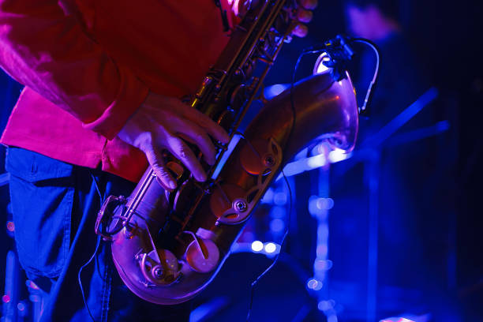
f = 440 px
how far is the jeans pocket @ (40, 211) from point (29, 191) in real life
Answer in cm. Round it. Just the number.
4

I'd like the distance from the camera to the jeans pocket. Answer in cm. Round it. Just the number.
70

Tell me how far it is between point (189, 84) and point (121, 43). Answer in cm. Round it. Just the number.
14

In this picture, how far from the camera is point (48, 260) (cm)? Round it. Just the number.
69

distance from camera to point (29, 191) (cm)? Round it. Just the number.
71

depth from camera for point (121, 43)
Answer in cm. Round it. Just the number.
71

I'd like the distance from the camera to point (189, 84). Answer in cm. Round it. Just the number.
79

